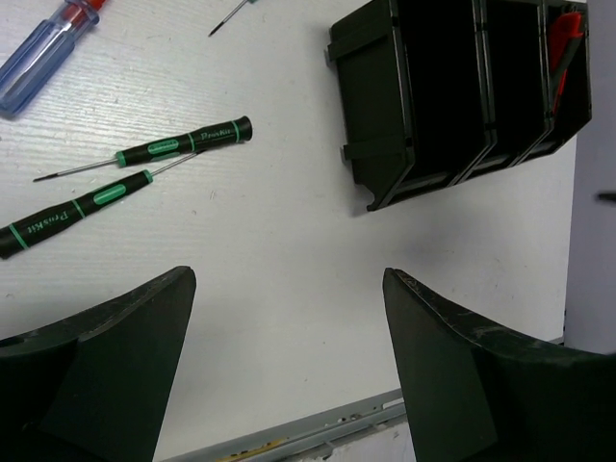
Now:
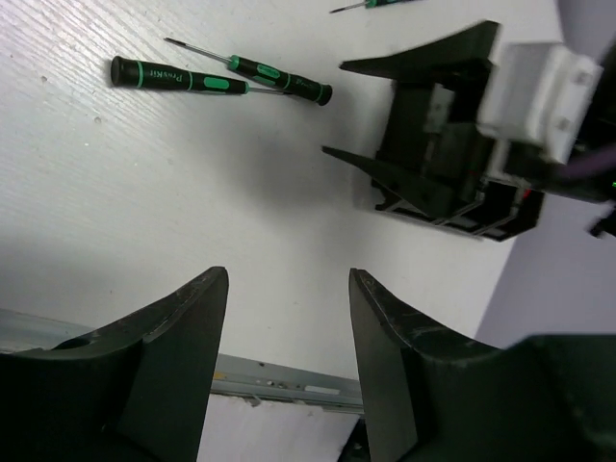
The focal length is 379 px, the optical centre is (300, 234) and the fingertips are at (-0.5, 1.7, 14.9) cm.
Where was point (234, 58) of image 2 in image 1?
[118, 155]
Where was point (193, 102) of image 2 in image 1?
[100, 223]
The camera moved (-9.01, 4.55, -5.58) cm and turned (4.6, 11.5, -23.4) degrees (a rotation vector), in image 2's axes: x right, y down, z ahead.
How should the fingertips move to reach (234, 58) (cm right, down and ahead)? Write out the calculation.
Match in image 1: (118, 155)
Lens distortion: small
With the camera's turn undone = (118, 155) rotated by (-4.6, -11.5, 23.4) degrees = (68, 91)
Parallax in x = 68 - 234 = -166 px
Pixels from centre = 68 - 300 = -232 px
Depth = (focal length × move right - pixels from centre × move ahead) / parallax = (379 × (-9.01) - (-232) × (-5.58)) / (-166) = (-3414.79 - 1294.56) / (-166) = -4709.35 / (-166) = 28.4 cm
Right of the camera ≈ -5.0 cm
Down from the camera ≈ -13.3 cm
From the fingertips = (right, down, depth) - fingertips = (-5.0, -13.3, 28.4) - (-0.5, 1.7, 14.9) = (-4.5, -15.0, 13.5) cm
Between the fingers? no
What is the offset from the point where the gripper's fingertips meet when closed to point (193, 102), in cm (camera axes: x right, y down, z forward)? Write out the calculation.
Match in image 1: (100, 223)
Lens distortion: small
With the camera's turn undone = (100, 223) rotated by (-4.6, -11.5, 23.4) degrees = (13, 148)
Parallax in x = 13 - 193 = -180 px
Pixels from centre = 13 - 300 = -287 px
Depth = (focal length × move right - pixels from centre × move ahead) / parallax = (379 × (-9.01) - (-287) × (-5.58)) / (-180) = (-3414.79 - 1601.46) / (-180) = -5016.25 / (-180) = 27.9 cm
Right of the camera = (x - centre x) × depth / focal length = (193 - 300) × 27.9 / 379 = -7.9 cm
Down from the camera = (y - centre y) × depth / focal length = (102 - 234) × 27.9 / 379 = -9.7 cm
From the fingertips = (right, down, depth) - fingertips = (-7.9, -9.7, 27.9) - (-0.5, 1.7, 14.9) = (-7.4, -11.4, 13.0) cm
Between the fingers? no
